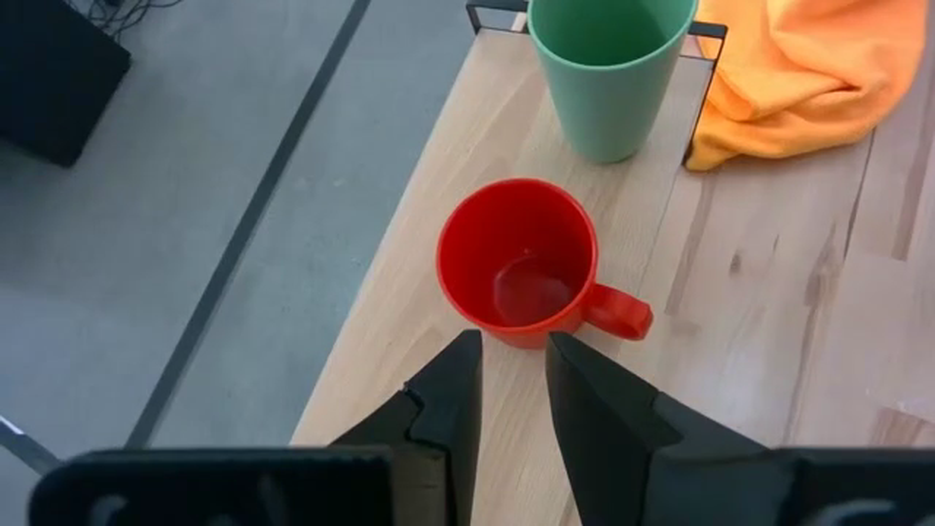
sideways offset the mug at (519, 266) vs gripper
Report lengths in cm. Taken left-right from the claw, the mug at (519, 266) is located 2.3 cm to the right.
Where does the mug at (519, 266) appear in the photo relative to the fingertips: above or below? In the photo, the mug at (519, 266) is above the fingertips.
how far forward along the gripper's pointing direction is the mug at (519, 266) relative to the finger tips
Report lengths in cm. The approach-axis offset between the TCP and the mug at (519, 266) is 22.0 cm.
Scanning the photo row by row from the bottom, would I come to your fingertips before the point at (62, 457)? No.
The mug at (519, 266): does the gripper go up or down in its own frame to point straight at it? In the gripper's own frame, the vertical direction toward the mug at (519, 266) is down.
